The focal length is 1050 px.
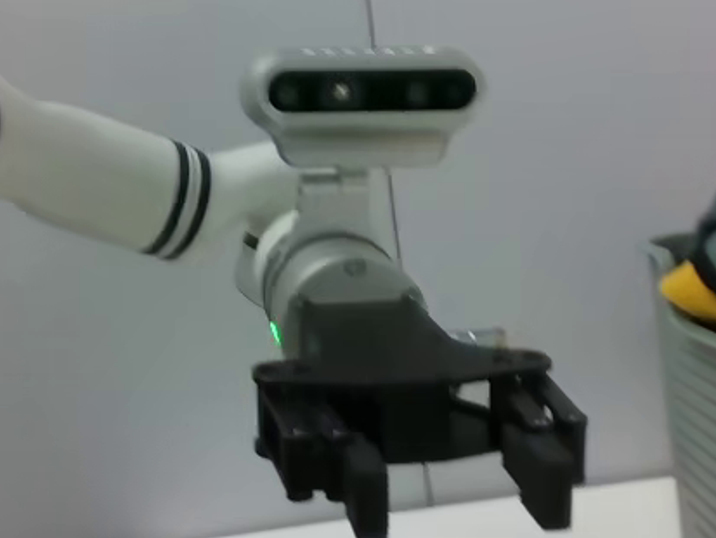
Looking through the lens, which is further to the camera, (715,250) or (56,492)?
(56,492)

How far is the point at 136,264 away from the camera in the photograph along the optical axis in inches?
27.89

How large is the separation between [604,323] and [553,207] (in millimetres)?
89

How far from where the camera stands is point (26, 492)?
28.84 inches

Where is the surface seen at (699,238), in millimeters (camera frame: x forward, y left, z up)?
(553, -175, 15)

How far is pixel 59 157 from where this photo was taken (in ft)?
1.425

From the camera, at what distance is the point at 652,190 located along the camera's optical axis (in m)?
0.734

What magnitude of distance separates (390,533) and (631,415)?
19.0cm

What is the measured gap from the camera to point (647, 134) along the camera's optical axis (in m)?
0.729

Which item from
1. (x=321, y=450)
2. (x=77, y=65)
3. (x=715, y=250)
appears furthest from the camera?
(x=77, y=65)

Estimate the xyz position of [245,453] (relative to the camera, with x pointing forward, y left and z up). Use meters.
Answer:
(0.738, 0.080, -0.131)

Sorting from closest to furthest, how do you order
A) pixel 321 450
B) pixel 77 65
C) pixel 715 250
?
pixel 321 450 → pixel 715 250 → pixel 77 65

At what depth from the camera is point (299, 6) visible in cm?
69.3

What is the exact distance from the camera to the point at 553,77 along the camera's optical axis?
71.8cm

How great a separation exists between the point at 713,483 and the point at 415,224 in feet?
0.857

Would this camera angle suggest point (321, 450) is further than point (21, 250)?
No

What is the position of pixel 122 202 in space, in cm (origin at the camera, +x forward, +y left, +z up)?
(45.7, 10.4, 2.9)

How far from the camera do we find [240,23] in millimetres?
689

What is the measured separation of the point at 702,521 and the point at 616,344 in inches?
7.47

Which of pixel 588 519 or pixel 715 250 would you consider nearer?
pixel 715 250

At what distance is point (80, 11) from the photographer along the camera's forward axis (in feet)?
2.214

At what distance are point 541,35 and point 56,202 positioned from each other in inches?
15.35

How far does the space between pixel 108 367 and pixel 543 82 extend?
35.5 cm
